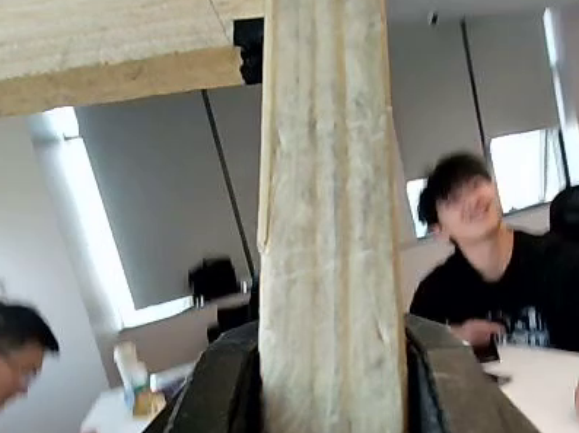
the point at x=124, y=95 camera depth: 12 centimetres
camera depth of the leg near x=333, y=286: 7 centimetres
foreground pick, the point at x=53, y=82 vs the point at x=352, y=429: the point at x=352, y=429
sensor-to-point at x=330, y=155 distance: 8 centimetres
camera-to-point at x=394, y=274 distance: 7 centimetres
